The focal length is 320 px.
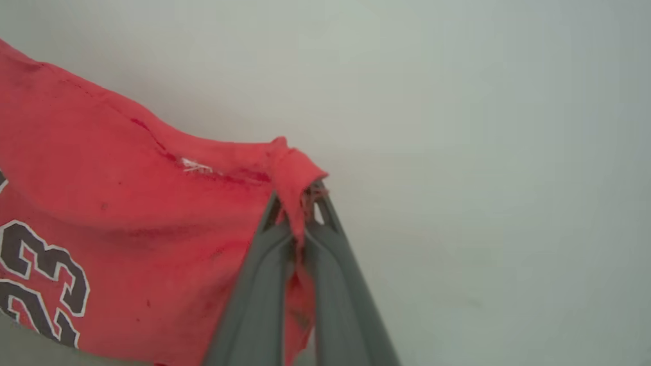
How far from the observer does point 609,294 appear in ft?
0.949

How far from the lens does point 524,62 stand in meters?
0.220

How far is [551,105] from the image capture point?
0.751 feet

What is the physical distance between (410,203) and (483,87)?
112mm

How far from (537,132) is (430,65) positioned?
9.3cm

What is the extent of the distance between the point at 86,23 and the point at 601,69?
0.427 m

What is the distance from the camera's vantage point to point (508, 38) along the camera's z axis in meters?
0.215

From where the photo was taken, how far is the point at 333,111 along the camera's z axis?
10.42 inches

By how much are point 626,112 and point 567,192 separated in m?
0.068

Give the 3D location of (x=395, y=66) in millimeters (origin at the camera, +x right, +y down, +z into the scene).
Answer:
(52, -89, 238)

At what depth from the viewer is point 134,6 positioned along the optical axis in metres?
0.254

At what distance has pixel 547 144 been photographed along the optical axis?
24.2cm

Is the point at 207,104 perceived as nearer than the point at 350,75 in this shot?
No

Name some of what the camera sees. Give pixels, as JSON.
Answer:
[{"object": "garment", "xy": [79, 195]}]

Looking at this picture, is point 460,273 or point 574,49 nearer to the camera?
point 574,49

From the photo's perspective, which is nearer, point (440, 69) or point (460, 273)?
point (440, 69)

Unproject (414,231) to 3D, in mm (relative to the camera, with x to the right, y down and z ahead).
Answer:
(82, 44, 304)

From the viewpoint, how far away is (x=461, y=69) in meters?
0.230
